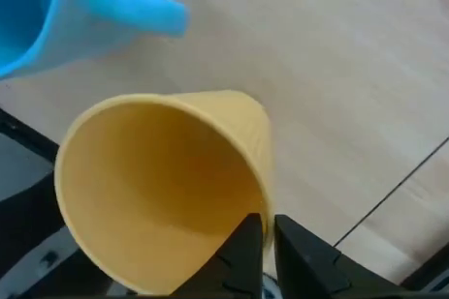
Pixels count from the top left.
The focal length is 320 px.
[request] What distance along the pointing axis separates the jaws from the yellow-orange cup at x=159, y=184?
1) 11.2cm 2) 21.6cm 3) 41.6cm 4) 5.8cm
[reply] 4
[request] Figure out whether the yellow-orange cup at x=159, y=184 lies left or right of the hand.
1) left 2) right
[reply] 1
